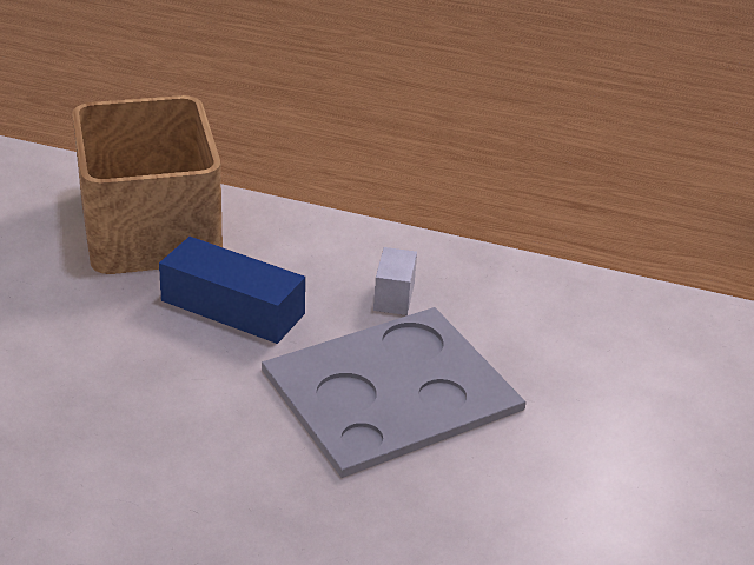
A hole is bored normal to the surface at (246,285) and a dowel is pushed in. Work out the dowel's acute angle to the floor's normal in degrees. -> 0
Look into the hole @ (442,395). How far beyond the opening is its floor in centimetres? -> 0.4
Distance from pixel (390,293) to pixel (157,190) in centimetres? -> 20.4
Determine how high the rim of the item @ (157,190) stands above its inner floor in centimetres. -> 8.4
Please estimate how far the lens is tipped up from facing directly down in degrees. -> 53
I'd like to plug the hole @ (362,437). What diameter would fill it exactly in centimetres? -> 3.0
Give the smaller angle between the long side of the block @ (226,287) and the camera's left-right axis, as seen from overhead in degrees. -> 26
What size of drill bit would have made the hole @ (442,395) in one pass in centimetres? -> 3.6
